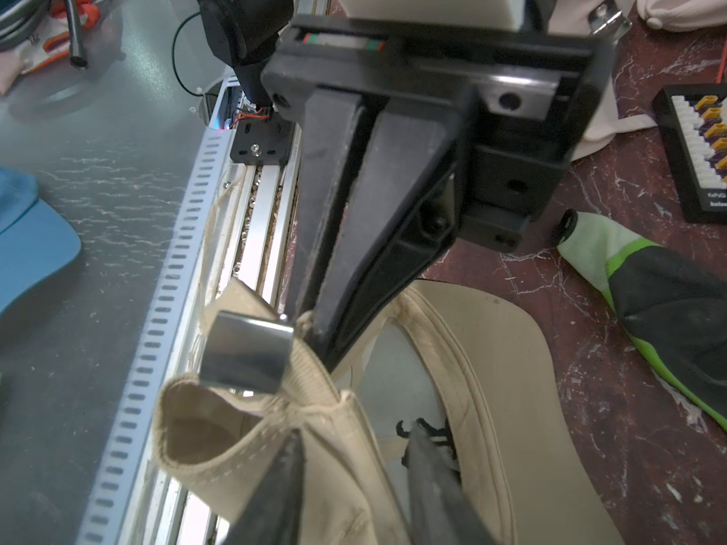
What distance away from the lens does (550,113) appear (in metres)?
0.082

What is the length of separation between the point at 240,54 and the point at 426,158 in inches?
11.92

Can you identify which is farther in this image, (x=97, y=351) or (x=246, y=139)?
(x=246, y=139)

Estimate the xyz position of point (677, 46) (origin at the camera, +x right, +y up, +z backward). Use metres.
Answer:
(0.364, 0.244, -0.362)

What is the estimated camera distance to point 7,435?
0.273 m

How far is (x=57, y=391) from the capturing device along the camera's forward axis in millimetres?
284

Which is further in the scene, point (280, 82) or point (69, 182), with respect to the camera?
point (69, 182)

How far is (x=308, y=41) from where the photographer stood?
0.101m

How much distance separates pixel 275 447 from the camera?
0.086 meters

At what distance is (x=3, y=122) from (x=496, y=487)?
74.5 centimetres

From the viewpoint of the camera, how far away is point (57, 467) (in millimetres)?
261

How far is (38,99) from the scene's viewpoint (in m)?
0.444

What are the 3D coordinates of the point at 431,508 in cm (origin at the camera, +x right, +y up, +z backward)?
(1.5, -4.9, -7.0)

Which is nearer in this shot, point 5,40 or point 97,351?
point 97,351

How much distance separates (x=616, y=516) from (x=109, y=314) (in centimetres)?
46.2

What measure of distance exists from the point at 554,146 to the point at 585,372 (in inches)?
9.07

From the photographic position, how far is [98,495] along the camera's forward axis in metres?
0.252

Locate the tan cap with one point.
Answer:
(482, 359)
